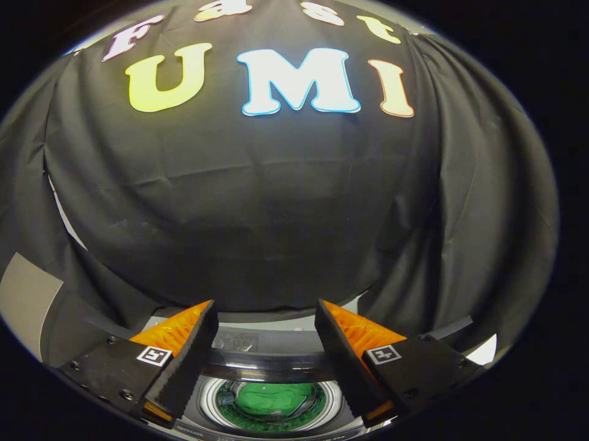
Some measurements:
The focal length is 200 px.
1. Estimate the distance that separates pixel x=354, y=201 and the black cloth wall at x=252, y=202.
0.350 meters
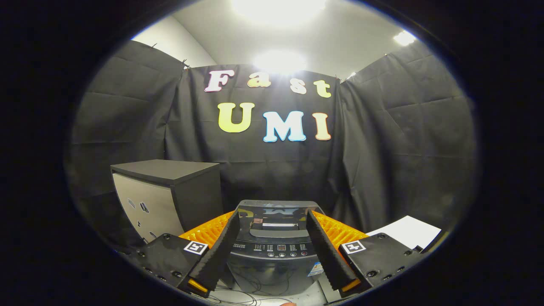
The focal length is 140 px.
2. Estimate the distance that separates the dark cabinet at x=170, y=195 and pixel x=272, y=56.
2.610 meters
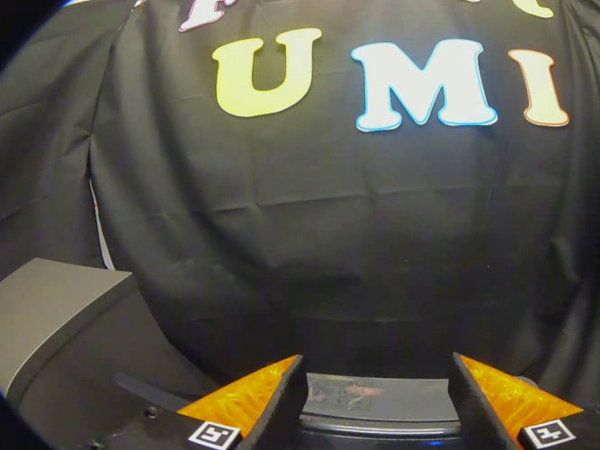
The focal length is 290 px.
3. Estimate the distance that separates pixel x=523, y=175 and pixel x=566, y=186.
0.163 meters
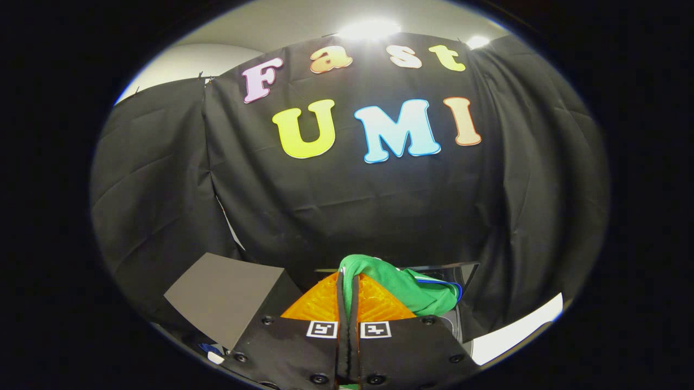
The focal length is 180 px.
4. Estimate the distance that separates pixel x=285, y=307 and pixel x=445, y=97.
1.086 meters
